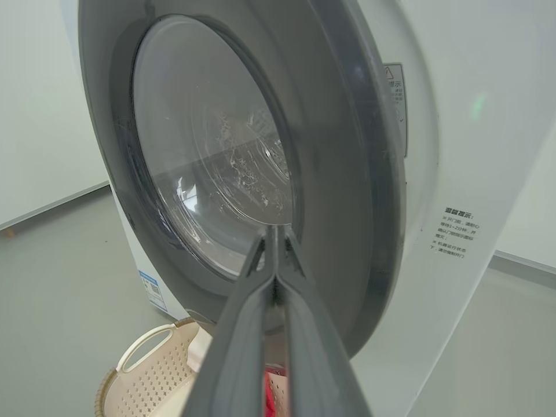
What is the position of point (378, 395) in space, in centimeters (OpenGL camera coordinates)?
(13.9, -25.8, -37.3)

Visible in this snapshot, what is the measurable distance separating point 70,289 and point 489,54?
0.940 meters

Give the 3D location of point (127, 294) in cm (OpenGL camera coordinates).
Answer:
(-40.3, -22.9, -71.8)

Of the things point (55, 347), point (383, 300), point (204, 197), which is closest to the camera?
point (383, 300)

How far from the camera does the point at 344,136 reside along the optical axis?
156mm

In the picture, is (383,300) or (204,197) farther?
(204,197)

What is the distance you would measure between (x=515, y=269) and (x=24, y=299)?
1.361 meters

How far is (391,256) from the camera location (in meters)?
0.174

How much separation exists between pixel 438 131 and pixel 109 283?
83.9cm

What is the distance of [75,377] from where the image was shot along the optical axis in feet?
1.683

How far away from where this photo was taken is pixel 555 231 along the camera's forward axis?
70.1cm

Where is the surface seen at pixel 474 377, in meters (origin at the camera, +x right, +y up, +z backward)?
(0.384, -0.331, -0.532)

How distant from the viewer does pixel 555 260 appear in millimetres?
730

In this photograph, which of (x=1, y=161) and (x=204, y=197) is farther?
(x=1, y=161)

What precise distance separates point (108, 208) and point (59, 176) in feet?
0.690

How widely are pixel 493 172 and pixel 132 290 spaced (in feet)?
2.607

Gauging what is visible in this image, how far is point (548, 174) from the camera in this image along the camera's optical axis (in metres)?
0.667

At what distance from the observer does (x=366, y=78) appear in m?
0.143

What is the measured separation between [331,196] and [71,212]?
50.51 inches

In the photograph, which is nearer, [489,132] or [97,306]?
[489,132]

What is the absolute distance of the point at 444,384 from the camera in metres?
0.522

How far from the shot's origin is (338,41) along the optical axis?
0.142 m

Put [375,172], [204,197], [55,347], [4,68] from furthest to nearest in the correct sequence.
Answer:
1. [4,68]
2. [55,347]
3. [204,197]
4. [375,172]
